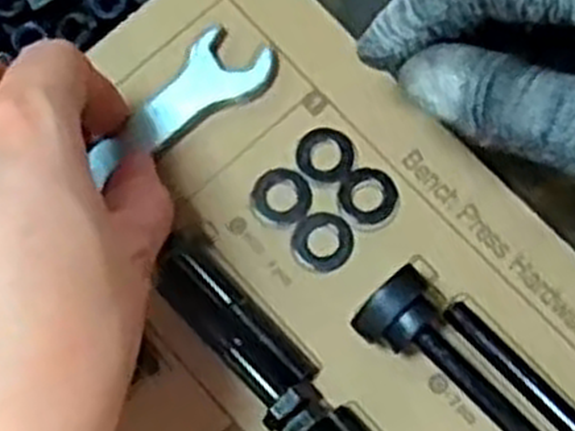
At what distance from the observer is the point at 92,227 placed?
0.247 meters

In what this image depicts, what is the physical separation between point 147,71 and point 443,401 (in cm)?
14.7

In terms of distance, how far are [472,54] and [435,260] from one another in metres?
0.073

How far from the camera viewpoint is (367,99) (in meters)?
0.336

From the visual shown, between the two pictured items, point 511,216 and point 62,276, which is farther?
point 511,216

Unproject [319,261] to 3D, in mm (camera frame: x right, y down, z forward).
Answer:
(11, 15, 323)

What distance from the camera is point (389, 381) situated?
12.22 inches

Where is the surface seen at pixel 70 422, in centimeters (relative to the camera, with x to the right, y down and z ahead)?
(-4.9, 4.7, 22.5)

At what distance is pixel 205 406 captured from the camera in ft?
1.031

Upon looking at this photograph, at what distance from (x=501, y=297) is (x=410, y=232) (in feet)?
0.118

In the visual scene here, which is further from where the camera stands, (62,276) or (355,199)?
(355,199)

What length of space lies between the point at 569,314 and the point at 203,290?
11.5 centimetres

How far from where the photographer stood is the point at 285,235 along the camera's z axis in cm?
32.6

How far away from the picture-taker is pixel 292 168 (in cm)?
33.1

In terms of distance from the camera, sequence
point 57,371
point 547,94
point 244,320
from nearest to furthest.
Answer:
1. point 57,371
2. point 547,94
3. point 244,320

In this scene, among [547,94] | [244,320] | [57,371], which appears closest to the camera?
[57,371]

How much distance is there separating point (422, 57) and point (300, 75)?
0.209ft

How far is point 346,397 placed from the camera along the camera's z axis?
0.311m

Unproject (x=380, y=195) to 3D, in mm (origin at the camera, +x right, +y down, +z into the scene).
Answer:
(31, -6, 326)

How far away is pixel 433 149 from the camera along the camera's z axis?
0.329 m

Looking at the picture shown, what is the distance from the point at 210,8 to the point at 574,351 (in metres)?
0.167

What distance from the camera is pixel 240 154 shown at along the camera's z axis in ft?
1.098

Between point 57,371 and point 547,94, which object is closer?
point 57,371
